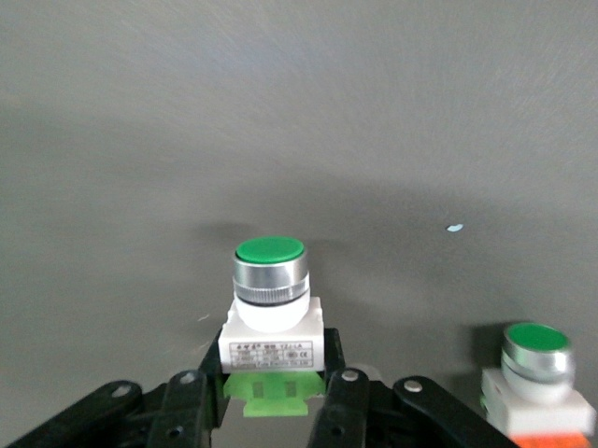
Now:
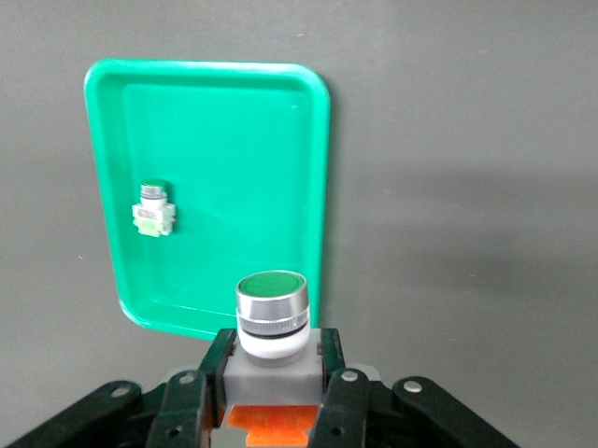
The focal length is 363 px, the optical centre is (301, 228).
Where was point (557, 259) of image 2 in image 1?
[374, 299]
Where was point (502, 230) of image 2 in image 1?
[270, 222]
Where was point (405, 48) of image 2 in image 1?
out of view
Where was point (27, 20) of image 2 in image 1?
out of view
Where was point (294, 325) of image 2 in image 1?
moved
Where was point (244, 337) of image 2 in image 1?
moved
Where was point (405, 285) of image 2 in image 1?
[81, 321]
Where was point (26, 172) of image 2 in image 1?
out of view
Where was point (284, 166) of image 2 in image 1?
out of view
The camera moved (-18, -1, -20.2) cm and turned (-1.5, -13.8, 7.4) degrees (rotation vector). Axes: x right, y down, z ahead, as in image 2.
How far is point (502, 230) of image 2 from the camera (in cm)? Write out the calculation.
Match in image 1: (270, 222)
Lens distortion: small
Corrected for the turn = (270, 222) rotated by (1.5, 13.8, -7.4) degrees = (357, 211)
Parallax in x = 357 - 502 = -145 px
Pixels from centre = 357 - 301 = 56 px
Depth = (focal length * move right - pixels from centre * move ahead) / parallax = (363 * (-18) - 56 * (-20.2)) / (-145) = (-6534 - (-1131.2)) / (-145) = -5402.8 / (-145) = 37.3 cm
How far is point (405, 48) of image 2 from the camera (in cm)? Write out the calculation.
Match in image 1: out of view, so can't triangulate
Depth: about 33.3 cm
